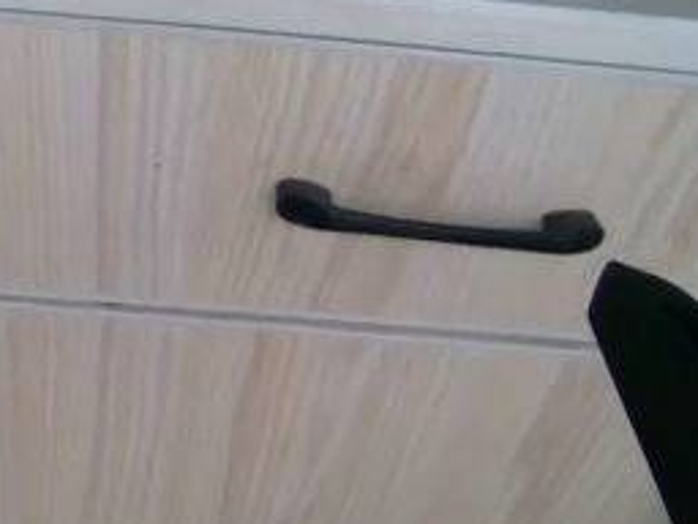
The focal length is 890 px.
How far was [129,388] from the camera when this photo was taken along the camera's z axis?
1.365 ft

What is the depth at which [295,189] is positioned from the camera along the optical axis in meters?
0.35

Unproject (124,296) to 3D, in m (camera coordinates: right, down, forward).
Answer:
(-0.096, 0.014, 0.378)

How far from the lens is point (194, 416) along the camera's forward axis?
1.419 feet

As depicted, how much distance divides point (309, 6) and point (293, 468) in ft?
0.82

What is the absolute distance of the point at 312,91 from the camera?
0.33 m

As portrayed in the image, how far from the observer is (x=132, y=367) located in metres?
0.41

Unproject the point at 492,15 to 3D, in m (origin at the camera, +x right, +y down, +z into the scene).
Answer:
(0.045, -0.081, 0.319)

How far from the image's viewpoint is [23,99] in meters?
0.32

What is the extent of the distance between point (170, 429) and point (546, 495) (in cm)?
20.6

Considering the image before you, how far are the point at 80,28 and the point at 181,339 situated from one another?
150mm

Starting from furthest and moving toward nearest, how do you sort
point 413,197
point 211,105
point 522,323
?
point 522,323 → point 413,197 → point 211,105

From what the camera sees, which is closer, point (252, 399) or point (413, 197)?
point (413, 197)

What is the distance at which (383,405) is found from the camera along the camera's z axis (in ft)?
1.45

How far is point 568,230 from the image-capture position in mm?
374

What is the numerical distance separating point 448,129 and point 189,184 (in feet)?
0.32

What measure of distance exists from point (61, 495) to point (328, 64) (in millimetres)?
278

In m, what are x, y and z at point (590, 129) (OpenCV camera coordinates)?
(0.085, -0.047, 0.356)

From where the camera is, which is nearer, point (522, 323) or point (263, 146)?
point (263, 146)

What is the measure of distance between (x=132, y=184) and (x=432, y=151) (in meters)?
0.11

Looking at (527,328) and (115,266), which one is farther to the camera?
(527,328)

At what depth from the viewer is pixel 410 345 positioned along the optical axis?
1.369 ft

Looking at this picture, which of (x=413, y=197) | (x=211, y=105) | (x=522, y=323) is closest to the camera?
(x=211, y=105)
